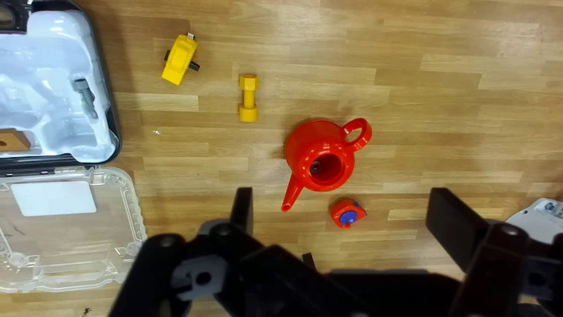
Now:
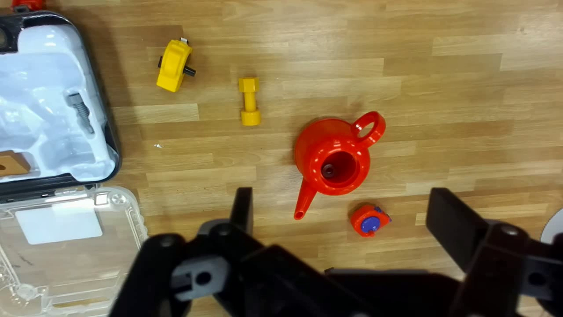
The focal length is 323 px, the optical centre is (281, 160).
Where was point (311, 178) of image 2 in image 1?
[299, 174]
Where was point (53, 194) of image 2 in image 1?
[53, 172]
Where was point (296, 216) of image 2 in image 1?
[283, 209]
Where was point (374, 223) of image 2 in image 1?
[352, 216]
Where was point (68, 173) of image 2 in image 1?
[69, 153]
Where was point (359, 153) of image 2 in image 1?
[345, 156]
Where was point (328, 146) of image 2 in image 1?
[319, 147]
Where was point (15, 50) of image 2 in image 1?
[23, 31]
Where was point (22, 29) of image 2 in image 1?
[30, 11]
